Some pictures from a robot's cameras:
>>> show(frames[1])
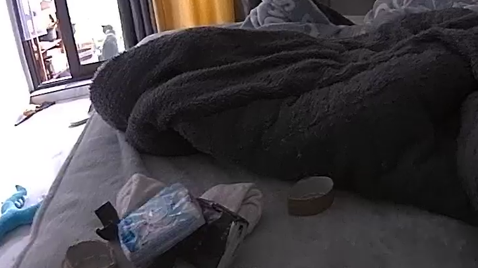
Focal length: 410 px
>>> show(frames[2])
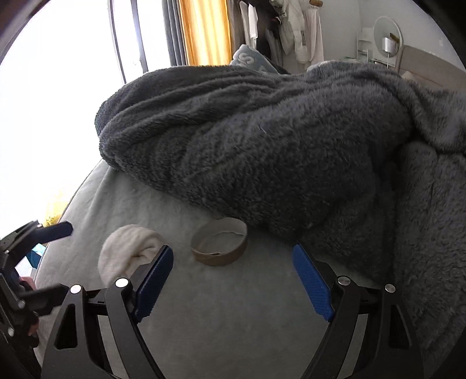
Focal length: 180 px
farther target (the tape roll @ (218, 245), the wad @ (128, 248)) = The tape roll
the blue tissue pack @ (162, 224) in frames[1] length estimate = 8 cm
